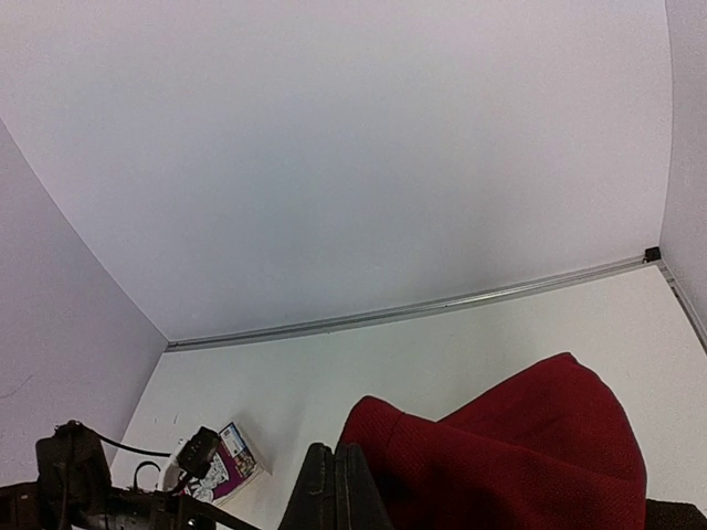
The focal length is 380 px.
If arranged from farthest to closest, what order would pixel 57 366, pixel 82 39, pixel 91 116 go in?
pixel 57 366
pixel 91 116
pixel 82 39

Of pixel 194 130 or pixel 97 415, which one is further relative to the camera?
pixel 97 415

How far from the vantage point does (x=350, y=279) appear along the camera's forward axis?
698 millimetres

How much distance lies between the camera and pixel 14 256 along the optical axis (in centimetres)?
56.5

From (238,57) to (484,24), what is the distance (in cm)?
33.0

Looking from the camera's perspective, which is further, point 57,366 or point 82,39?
point 57,366

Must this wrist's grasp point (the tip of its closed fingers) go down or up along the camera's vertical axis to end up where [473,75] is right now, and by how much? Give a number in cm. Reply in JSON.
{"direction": "up", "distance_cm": 30.0}

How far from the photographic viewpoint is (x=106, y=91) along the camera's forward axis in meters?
0.501

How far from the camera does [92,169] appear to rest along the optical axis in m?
0.608

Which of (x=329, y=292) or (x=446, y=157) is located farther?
(x=329, y=292)

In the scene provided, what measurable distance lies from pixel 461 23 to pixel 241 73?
0.303 metres

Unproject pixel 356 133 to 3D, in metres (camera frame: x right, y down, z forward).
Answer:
(0.015, -0.187, 0.515)

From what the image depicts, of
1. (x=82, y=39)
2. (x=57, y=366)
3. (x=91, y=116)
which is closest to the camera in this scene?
(x=82, y=39)

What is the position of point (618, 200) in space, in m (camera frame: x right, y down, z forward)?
(0.447, -0.107, 0.509)

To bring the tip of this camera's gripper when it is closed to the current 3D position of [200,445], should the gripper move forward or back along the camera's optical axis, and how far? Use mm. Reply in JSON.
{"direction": "forward", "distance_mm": 248}

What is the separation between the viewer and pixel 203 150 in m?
0.562

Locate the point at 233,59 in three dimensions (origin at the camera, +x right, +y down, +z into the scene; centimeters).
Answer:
(-15.5, -28.7, 46.1)

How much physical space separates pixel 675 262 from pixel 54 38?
1134 millimetres

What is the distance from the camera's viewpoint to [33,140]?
22.57 inches

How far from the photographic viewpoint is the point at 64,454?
9.68 inches

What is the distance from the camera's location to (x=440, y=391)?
53.6 cm

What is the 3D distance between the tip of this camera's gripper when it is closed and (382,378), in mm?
523

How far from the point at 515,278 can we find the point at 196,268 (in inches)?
24.42

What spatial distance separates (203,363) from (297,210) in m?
0.431

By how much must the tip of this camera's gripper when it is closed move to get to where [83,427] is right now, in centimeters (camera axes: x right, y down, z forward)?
(-25.4, 10.5, 18.9)

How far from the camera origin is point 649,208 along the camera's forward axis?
19.85 inches

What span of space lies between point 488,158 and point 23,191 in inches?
35.23
